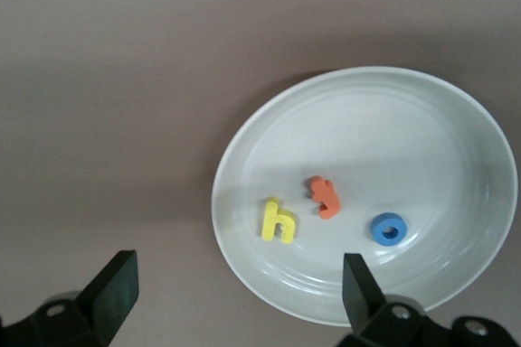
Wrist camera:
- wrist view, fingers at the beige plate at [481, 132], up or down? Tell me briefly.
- Direction: up.
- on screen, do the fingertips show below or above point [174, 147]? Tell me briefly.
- In the shot, the fingertips are below point [174, 147].
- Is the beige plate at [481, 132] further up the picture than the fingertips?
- Yes.
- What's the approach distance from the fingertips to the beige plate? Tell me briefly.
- Around 5.7 cm to go.
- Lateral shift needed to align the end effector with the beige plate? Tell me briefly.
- My estimate is 14.5 cm right.
